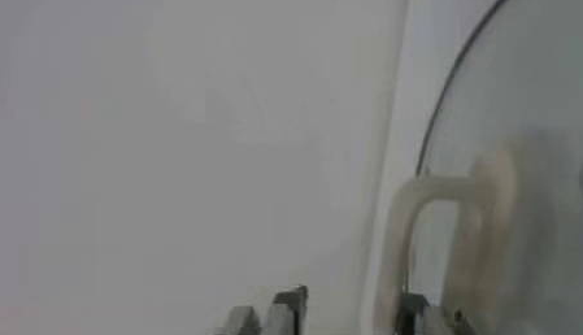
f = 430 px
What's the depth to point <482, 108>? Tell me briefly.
22.9 cm from the camera.

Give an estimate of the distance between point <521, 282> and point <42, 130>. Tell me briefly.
About 41.0 cm apart.

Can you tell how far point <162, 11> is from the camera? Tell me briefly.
I'd estimate 38.7 cm.

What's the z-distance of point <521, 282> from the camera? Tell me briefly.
The camera is 21.7 cm from point <521, 282>.

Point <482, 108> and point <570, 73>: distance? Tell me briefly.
I'd say 6.6 cm.

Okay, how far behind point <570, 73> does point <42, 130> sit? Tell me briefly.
I'd say 24.6 cm.

